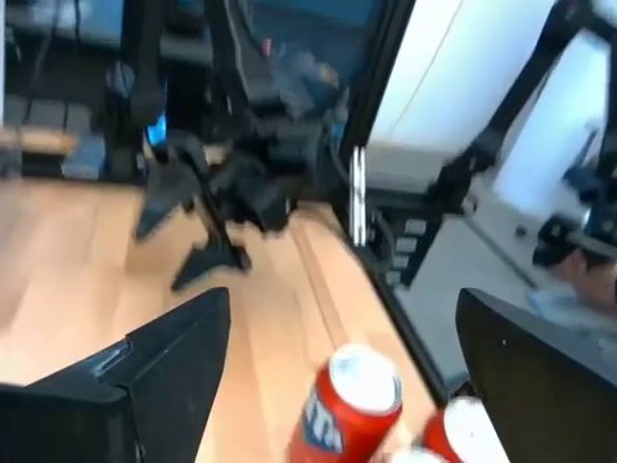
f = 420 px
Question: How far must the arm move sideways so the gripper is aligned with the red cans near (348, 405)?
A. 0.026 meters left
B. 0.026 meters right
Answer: B.

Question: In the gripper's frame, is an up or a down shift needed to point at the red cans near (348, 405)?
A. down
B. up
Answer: A.

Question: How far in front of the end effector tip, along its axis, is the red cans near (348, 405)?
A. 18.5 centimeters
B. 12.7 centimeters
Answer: B.

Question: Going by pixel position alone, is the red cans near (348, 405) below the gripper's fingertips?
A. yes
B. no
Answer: A.

